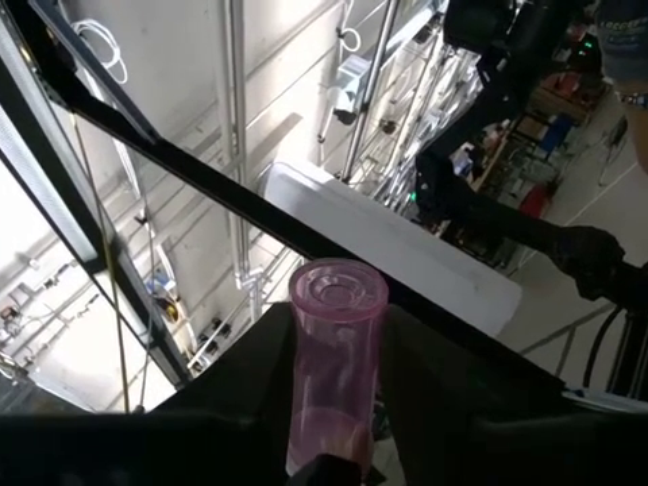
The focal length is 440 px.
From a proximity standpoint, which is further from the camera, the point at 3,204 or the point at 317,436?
the point at 3,204

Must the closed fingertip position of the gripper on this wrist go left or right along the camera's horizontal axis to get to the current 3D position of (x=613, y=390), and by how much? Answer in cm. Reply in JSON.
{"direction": "right", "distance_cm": 40.5}

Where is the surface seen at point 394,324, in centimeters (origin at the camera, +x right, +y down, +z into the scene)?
(1.5, 1.7, 9.3)

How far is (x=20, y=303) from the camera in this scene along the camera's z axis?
249.3 cm

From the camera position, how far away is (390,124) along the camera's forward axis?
5.348 meters

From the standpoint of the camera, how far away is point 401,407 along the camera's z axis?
3.43 inches

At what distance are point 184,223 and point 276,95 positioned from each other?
135.5cm

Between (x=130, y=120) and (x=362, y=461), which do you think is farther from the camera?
(x=130, y=120)

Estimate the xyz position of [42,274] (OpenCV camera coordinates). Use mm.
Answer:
(-1719, 193, 2546)

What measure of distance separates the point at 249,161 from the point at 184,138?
90.1 centimetres

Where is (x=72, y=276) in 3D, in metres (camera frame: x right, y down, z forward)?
(-1.658, 0.217, 2.762)

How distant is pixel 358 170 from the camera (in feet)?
17.606

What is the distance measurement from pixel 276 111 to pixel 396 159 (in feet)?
6.761

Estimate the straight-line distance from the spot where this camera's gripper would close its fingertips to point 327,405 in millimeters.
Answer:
21

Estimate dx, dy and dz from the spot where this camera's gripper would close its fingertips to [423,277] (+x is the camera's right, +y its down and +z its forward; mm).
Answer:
(865, 284, 3817)

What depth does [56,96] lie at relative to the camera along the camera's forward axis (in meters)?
0.715

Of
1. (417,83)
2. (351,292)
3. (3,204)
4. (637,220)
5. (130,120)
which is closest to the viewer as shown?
(351,292)

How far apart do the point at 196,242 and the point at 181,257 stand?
0.196 m

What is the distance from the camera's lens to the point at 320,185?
4059 millimetres

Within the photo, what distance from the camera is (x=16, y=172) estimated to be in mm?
1249

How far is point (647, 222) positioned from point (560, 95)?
326.0 cm

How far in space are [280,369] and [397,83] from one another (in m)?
5.549

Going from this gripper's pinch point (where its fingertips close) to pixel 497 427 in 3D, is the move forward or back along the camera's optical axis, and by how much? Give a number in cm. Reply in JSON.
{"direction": "back", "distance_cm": 5.4}

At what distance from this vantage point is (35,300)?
2585mm

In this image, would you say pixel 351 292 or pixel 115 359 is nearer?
pixel 351 292

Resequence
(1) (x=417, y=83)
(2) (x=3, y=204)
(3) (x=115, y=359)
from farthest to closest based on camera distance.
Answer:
(1) (x=417, y=83) > (3) (x=115, y=359) > (2) (x=3, y=204)

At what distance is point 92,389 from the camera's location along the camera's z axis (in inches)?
134.81
